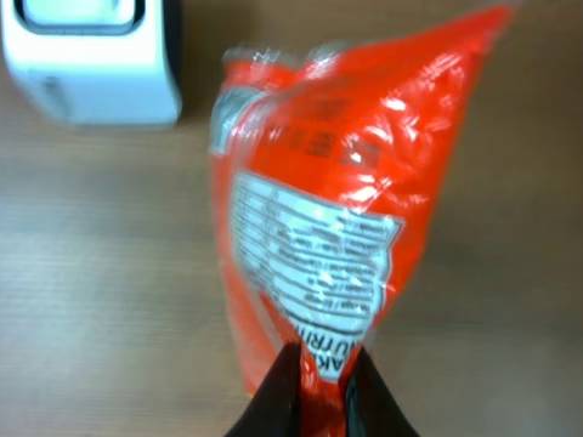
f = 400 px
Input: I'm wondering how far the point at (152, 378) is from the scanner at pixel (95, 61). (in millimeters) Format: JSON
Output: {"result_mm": 190}
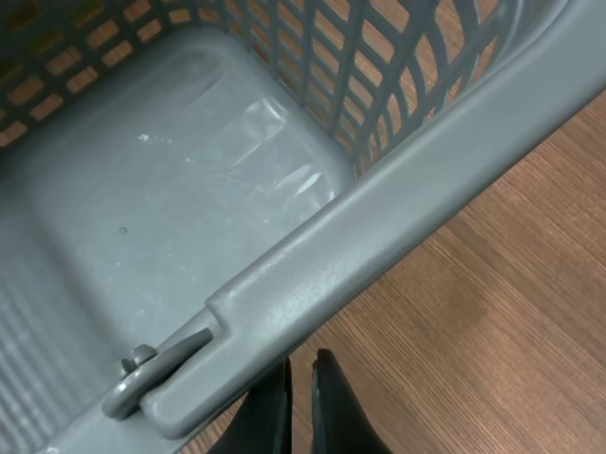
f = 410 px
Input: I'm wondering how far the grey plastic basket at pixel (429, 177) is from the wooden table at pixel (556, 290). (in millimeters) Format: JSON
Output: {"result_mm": 338}
